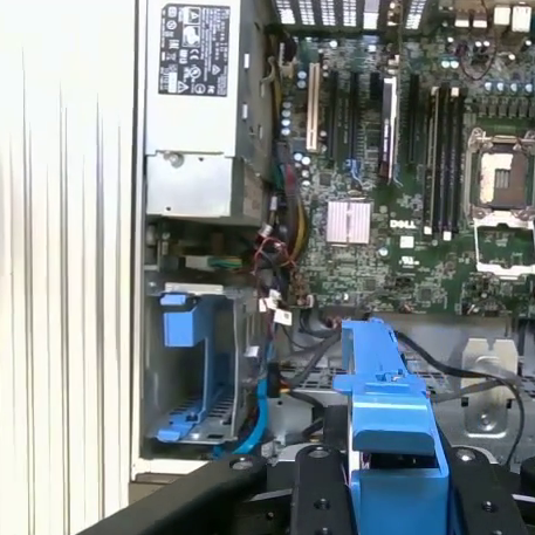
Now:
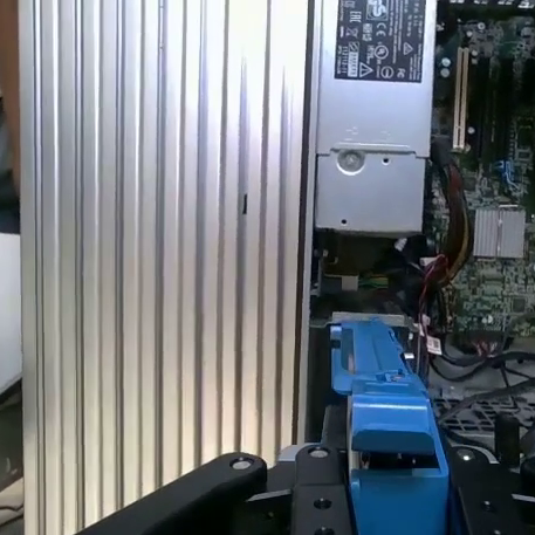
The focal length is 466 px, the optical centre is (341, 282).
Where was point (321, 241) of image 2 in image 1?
[162, 226]
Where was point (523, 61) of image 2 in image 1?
[370, 74]
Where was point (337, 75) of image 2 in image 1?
[160, 91]
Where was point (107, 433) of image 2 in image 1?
[18, 402]
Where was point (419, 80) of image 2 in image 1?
[225, 94]
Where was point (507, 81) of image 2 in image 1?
[355, 91]
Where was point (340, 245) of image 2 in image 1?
[188, 230]
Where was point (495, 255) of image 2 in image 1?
[347, 241]
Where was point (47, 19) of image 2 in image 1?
out of view
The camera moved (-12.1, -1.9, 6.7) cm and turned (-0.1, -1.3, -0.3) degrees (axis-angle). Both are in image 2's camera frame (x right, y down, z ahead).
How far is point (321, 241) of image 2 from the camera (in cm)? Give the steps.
Match in image 1: (162, 226)
Lens distortion: small
With the camera's turn undone = (162, 226) rotated by (0.1, 1.3, 0.3) degrees = (174, 225)
Disparity in x = 174 - 321 = -147 px
Pixels from centre = 174 - 341 = -167 px
Depth = (focal length * move right - pixels from centre * move ahead) / disparity = (466 * (-12.1) - (-167) * 6.7) / (-147) = (-5638.6 - (-1118.9)) / (-147) = -4519.7 / (-147) = 30.7 cm
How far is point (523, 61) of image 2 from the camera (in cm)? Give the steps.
Match in image 1: (370, 74)
Lens distortion: small
With the camera's turn undone = (370, 74) rotated by (0.1, 1.3, 0.3) degrees = (382, 73)
Disparity in x = 382 - 523 = -141 px
Pixels from centre = 382 - 341 = 41 px
Depth = (focal length * move right - pixels from centre * move ahead) / disparity = (466 * (-12.1) - 41 * 6.7) / (-141) = (-5638.6 - 274.7) / (-141) = -5913.3 / (-141) = 41.9 cm
